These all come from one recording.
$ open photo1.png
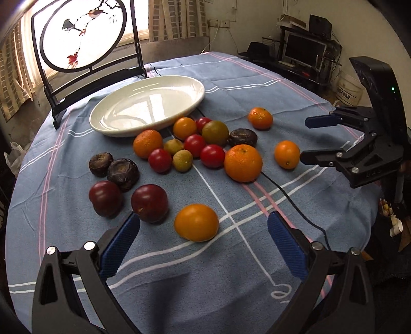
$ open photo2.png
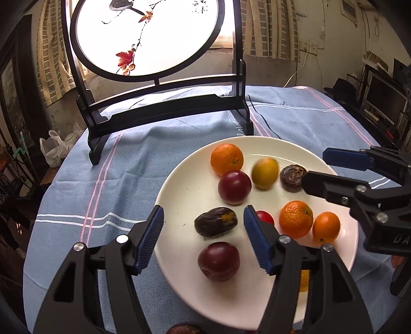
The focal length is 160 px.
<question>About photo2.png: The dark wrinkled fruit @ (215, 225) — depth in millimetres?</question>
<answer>146 mm</answer>
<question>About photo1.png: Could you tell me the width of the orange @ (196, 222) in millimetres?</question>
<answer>40 mm</answer>
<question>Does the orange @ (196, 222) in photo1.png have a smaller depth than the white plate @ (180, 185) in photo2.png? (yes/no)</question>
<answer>yes</answer>
